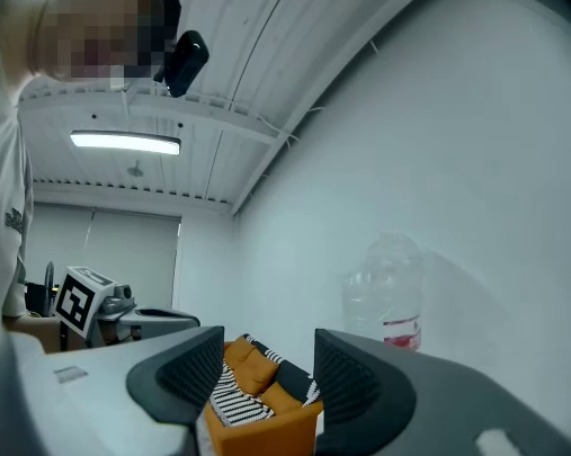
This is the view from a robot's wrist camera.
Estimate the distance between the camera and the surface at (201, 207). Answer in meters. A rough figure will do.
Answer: I'd estimate 3.0 meters.
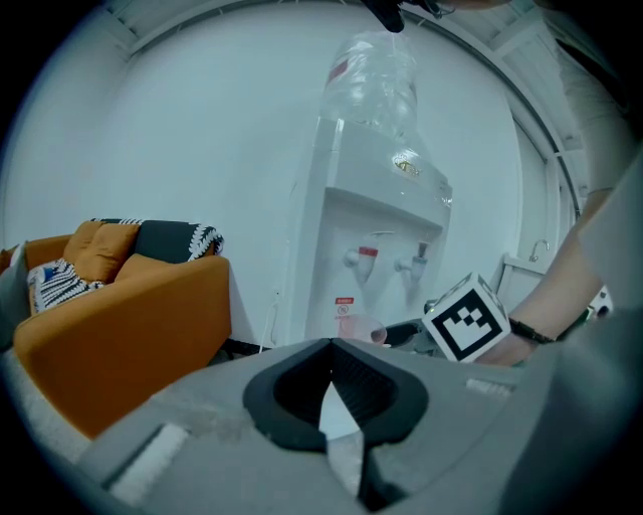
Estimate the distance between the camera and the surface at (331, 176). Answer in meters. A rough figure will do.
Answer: I'd estimate 0.2 meters.
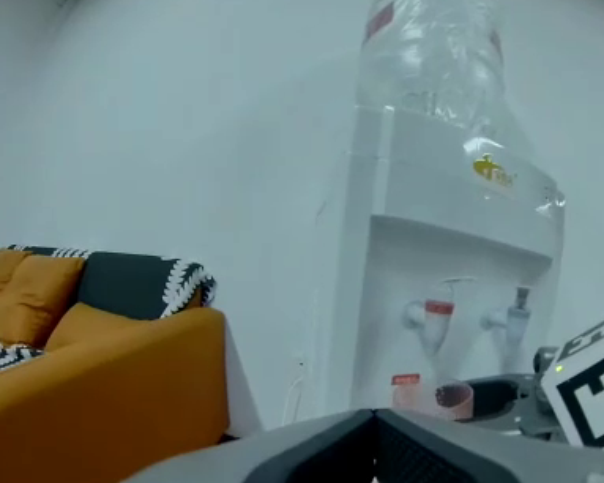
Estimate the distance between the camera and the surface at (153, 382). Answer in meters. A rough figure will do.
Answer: I'd estimate 0.4 meters.
